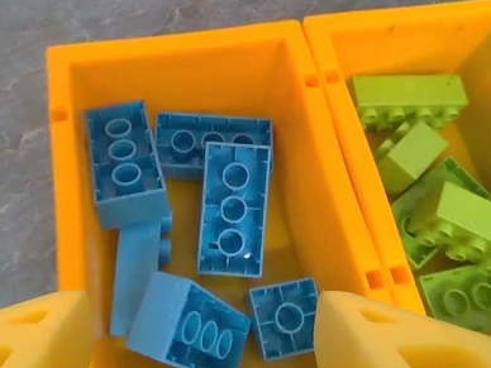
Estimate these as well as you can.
Would choosing the green brick at (473, 300) be an error if the request was for whichever of the green brick at (473, 300) and the blue brick at (184, 328) is further right in the image?
no
If the camera rolled a full turn around its lens axis, which side of the image would the green brick at (473, 300) be on, left or right?
right
Were the wrist camera rolled upside down about its lens axis, would the green lego at (478, 230) show up to the left or right of the blue brick at (184, 328)?
left
